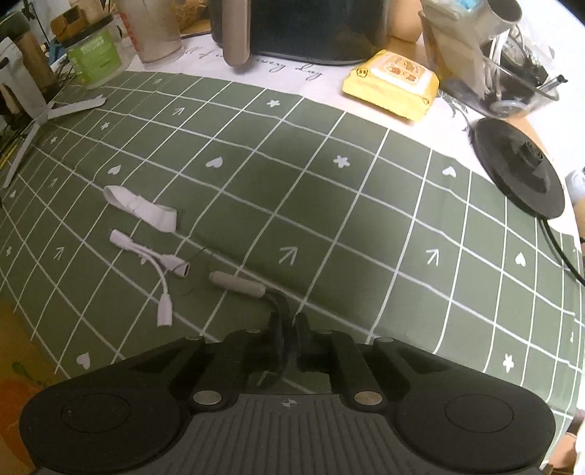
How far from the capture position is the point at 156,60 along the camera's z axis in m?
0.305

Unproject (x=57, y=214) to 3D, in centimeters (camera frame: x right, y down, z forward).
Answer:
(-24.0, -4.2, 20.8)

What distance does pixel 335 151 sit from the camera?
8.96 inches

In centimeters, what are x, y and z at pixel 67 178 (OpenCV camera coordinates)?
(-25.2, -8.6, 22.8)

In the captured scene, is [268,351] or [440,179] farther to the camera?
[440,179]

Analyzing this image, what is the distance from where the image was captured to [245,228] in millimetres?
196

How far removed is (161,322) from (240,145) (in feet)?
0.538

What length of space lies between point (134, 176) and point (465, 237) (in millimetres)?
298

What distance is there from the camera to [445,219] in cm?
20.0

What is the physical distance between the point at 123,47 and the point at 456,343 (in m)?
0.594

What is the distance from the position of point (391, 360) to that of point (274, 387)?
95mm

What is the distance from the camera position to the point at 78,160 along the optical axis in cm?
23.7

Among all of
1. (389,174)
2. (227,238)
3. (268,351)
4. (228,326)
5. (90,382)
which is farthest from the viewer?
(389,174)

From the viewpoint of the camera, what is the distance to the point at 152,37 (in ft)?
0.874

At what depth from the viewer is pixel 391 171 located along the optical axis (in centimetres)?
21.9

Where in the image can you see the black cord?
(281, 298)

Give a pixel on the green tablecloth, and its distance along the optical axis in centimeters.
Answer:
(329,204), 20.4 centimeters

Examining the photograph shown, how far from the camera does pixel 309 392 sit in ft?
0.485
